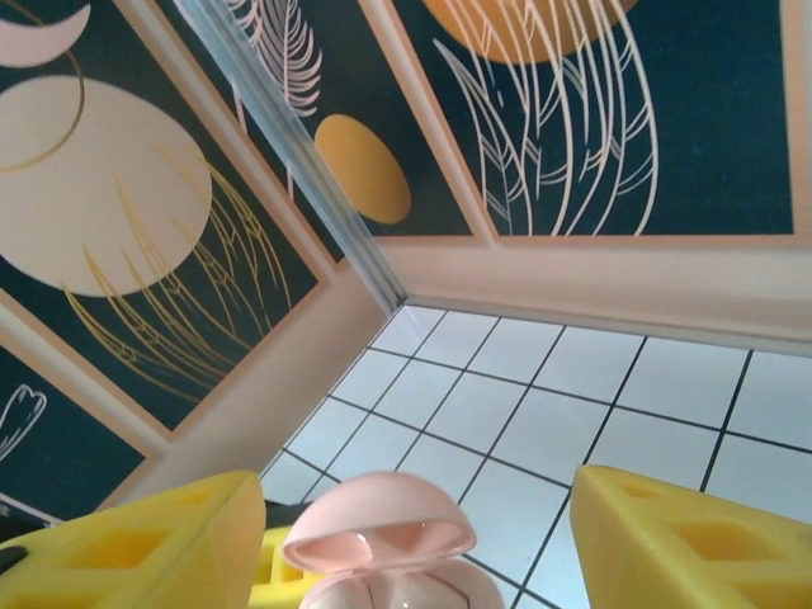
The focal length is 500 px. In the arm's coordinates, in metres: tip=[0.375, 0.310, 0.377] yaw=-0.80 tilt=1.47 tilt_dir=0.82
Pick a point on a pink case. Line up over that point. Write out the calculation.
Pink case: pixel (387, 533)
Where the gripper would land: (484, 579)
Error right in the picture ~ -0.017 m
Error up in the picture ~ 0.008 m
Picture right, in the arm's axes = (cos(yaw), sin(yaw)) = (cos(-0.80), sin(-0.80)) = (0.697, -0.717)
Picture up, in the arm's axes = (-sin(yaw), cos(yaw)) = (0.717, 0.697)
Move = error right * picture right + error up * picture up = -0.017 * (0.697, -0.717) + 0.008 * (0.717, 0.697) = (-0.006, 0.018) m
Goal = tip + move = (0.375, 0.310) + (-0.006, 0.018) = (0.369, 0.328) m
Distance to move = sqrt((-0.006)**2 + 0.018**2) = 0.019 m
Lined up to begin with (within 0.02 m)? 0.019 < 0.02, so yes
